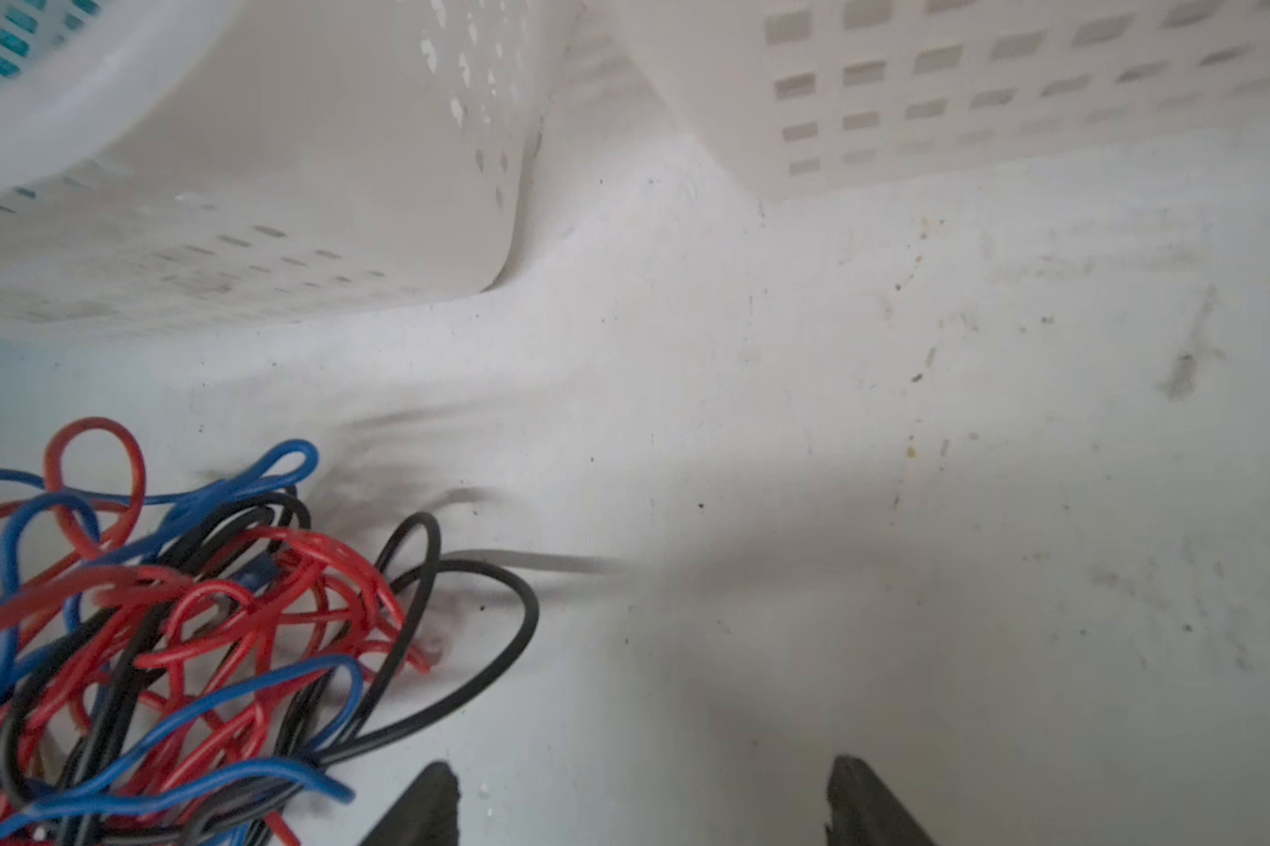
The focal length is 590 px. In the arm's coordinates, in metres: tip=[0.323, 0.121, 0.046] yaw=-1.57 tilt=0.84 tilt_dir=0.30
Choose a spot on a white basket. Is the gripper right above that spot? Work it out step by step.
White basket: at (847, 64)
Spot straight below the gripper: (689, 763)
Gap right in the image ≈ 0.043 m
Gap up in the image ≈ 0.100 m
Image right, in the arm's axes = (cos(yaw), sin(yaw)) = (cos(-1.57), sin(-1.57)) = (0.001, -1.000)
Image up, in the arm's axes = (-sin(yaw), cos(yaw)) = (1.000, 0.001)
Move = gap right × image right + gap up × image up = 0.043 × (0.001, -1.000) + 0.100 × (1.000, 0.001) = (0.100, -0.043) m
Target = tip + move = (0.323, 0.121) + (0.100, -0.043) = (0.423, 0.078) m
Length of the move = √(0.100² + (-0.043)²) = 0.109 m
Lined up (within 0.02 m)? 0.109 ≥ 0.02, so no
